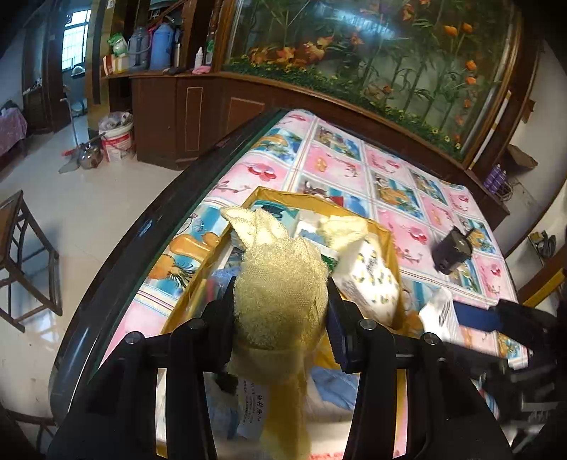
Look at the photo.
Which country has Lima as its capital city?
Lima is the capital of Peru.
The white bucket at (116, 141) — depth? [inches]
47.3 inches.
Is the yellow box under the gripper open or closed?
The yellow box is open, with items visible inside it.
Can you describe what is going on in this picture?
A black gripper is holding a pale yellow cloth above an open box filled with assorted items. The box sits on a table with a colourful patterned cover. Behind it are a wooden counter, a large picture panel with plants and orange shapes, and a pale floor with a stool on the left.
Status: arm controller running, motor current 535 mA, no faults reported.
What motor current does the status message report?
The reported motor current is 535 mA.
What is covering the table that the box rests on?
A colourful patterned tablecloth
I need to know which is nearer the camera, the shallow yellow box at (384, 235) or the point at (368, 279).
The point at (368, 279).
